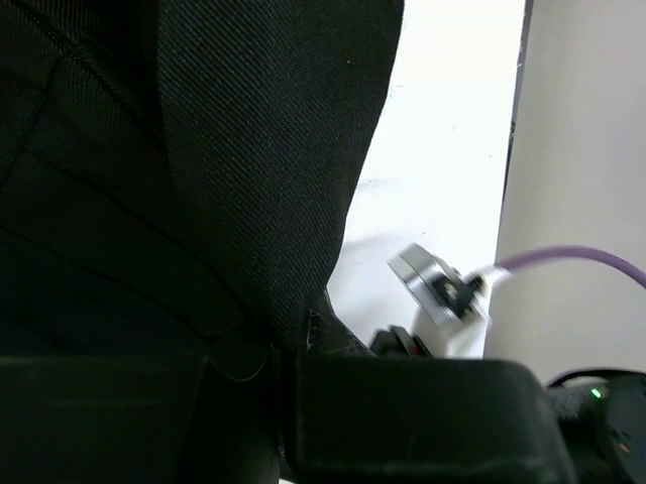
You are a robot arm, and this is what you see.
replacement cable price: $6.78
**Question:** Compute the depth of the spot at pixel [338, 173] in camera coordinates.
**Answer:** 10.8 cm.

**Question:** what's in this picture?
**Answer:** a close-up of dark ribbed fabric beside a white surface, with black gripper parts along the bottom and a blurry metal and white plastic piece with a purple cable on the right.

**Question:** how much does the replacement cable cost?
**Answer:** it costs $6.78.

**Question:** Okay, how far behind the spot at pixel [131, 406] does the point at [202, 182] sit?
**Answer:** 6.4 cm.

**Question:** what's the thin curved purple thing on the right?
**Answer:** it looks like a cable.

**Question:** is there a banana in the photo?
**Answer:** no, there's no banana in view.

